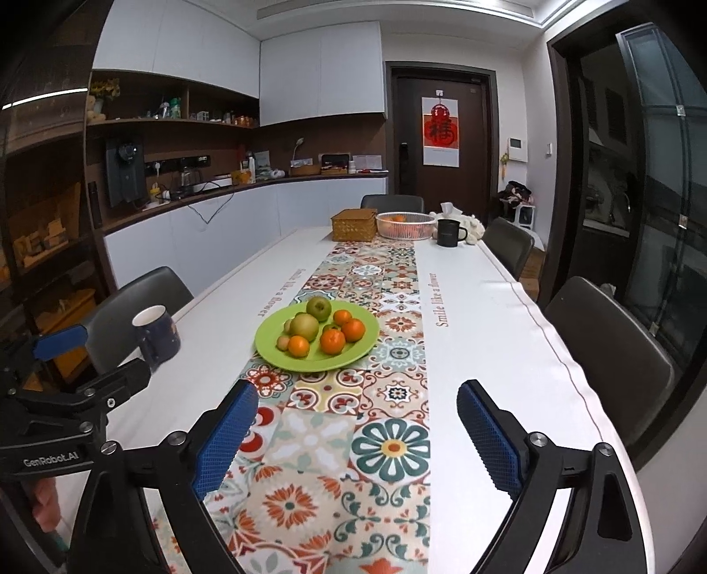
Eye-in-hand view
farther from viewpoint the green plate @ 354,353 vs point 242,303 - Point 242,303
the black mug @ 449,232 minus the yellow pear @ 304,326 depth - 50.5 cm
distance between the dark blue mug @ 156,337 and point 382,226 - 91.5 cm
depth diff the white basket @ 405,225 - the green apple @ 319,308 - 51.2 cm
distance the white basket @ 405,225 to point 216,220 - 105.5 cm
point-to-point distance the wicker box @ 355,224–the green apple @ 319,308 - 60.4 cm
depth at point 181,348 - 45.6 cm
